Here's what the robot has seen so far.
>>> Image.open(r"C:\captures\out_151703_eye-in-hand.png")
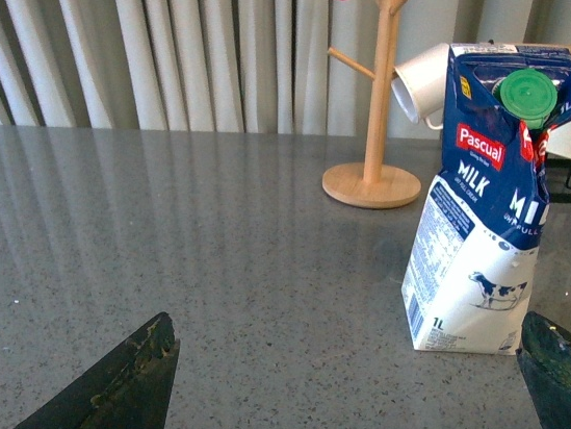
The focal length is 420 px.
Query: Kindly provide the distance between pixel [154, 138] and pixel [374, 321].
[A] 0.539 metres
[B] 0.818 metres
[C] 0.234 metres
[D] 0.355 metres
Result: A
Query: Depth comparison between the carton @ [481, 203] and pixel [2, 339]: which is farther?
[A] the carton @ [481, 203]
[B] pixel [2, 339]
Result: B
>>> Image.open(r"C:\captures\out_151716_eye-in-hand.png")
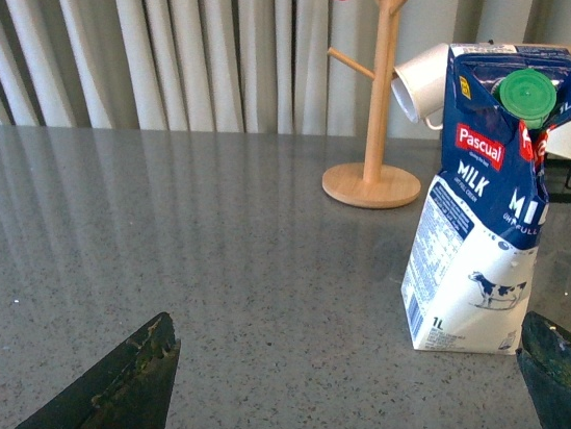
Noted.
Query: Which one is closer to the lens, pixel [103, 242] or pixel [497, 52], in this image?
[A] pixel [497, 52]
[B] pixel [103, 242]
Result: A
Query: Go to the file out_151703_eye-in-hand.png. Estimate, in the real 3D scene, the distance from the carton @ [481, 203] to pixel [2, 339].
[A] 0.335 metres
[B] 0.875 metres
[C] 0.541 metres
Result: A
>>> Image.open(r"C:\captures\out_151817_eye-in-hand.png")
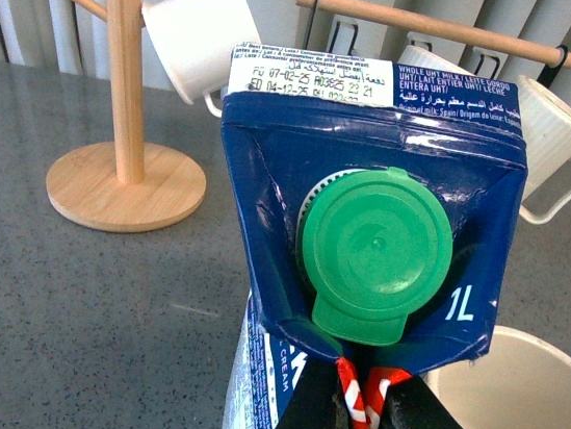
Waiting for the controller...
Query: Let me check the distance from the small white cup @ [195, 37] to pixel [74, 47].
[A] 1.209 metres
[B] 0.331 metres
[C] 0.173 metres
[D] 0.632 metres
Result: B
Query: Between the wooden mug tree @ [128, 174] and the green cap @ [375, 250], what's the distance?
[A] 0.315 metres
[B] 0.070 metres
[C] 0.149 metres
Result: A
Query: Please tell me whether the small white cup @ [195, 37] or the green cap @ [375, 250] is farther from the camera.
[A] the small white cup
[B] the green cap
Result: A
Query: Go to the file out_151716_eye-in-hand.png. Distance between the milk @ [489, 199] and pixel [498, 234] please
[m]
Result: 0.025 metres
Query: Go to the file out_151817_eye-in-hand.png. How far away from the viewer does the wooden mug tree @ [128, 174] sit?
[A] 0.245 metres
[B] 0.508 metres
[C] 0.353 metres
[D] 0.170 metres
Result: C
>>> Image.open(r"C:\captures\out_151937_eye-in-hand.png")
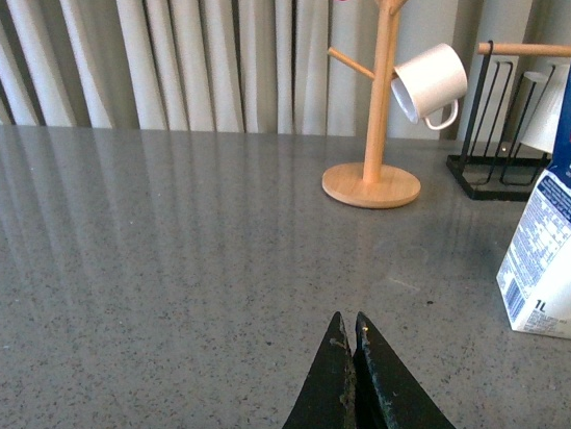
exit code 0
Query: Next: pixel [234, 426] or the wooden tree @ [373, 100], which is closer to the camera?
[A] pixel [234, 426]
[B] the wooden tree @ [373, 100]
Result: A
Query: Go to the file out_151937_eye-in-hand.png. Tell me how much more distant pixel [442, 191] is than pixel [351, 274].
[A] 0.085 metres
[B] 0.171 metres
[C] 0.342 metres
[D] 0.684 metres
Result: B
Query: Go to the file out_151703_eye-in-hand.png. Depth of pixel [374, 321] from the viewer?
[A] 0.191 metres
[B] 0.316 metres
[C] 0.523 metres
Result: B
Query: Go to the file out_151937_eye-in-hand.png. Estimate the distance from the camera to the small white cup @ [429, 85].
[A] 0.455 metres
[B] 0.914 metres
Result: A
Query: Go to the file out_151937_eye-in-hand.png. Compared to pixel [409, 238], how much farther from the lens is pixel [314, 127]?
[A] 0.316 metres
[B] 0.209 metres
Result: A
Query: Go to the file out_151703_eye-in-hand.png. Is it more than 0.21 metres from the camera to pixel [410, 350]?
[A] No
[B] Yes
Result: B
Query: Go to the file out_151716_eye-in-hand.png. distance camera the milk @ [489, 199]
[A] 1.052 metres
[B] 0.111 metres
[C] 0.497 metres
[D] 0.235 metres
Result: D
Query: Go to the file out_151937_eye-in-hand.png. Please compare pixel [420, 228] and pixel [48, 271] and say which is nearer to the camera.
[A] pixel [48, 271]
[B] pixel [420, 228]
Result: A
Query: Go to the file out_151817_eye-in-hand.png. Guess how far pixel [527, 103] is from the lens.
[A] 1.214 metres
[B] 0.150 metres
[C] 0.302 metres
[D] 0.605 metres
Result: C
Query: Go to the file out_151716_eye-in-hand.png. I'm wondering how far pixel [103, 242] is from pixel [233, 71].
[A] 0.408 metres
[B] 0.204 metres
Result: A
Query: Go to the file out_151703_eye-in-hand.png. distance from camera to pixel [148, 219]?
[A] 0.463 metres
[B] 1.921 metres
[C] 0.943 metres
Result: A
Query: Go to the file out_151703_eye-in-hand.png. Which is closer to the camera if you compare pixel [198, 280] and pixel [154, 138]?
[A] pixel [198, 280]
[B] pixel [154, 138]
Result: A
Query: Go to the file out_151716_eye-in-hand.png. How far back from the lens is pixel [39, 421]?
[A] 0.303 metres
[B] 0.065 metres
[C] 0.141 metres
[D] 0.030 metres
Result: B
